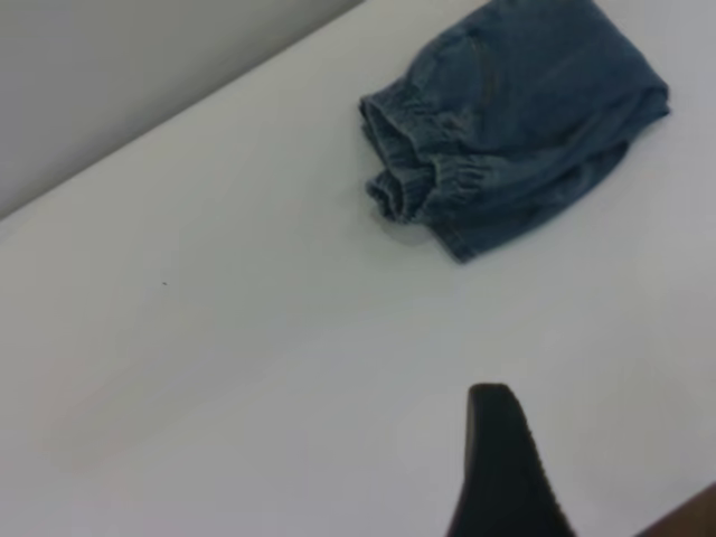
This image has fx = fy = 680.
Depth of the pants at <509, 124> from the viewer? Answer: ~58.3 centimetres
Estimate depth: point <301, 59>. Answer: ~72.9 centimetres
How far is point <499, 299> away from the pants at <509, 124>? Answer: ~14.9 centimetres
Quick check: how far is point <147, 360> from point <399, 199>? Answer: ~26.3 centimetres
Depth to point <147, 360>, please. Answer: ~60.6 centimetres
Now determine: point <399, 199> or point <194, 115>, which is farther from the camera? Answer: point <194, 115>
